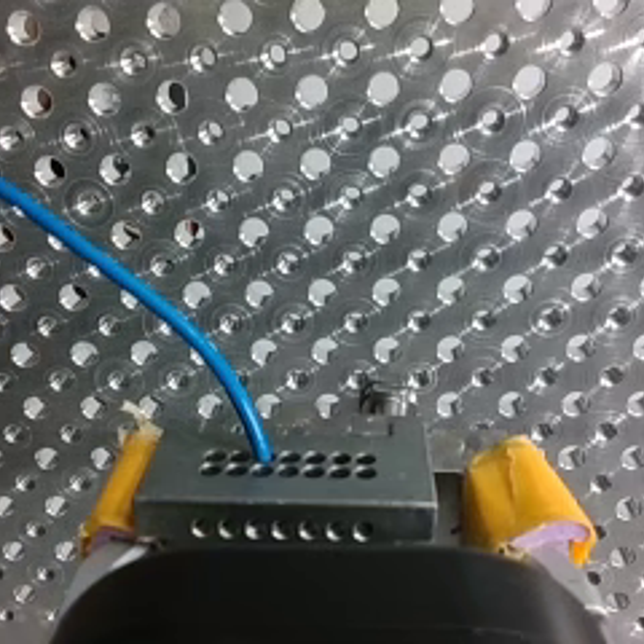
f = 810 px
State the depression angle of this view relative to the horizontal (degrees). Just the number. 68
